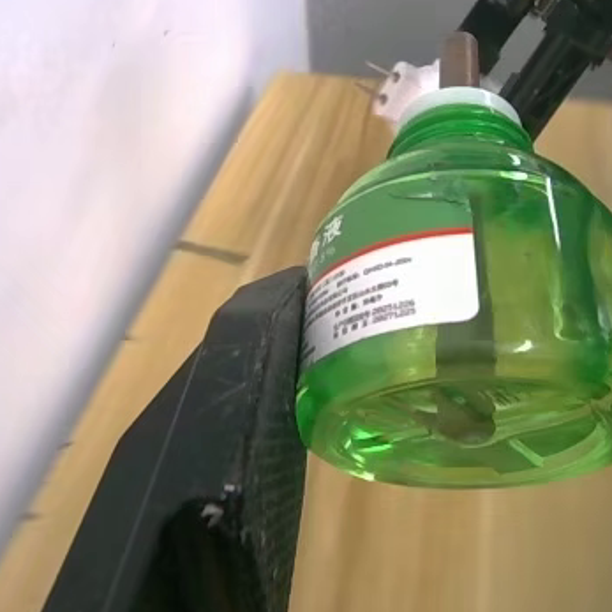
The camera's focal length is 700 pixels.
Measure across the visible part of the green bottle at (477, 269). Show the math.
Actual size: about 5.8 cm
Edges: (477, 89), (477, 485)
Apparent size = 485 - 89 = 396 px
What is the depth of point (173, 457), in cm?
6.1
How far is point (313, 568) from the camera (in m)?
0.275
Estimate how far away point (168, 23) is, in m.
0.425
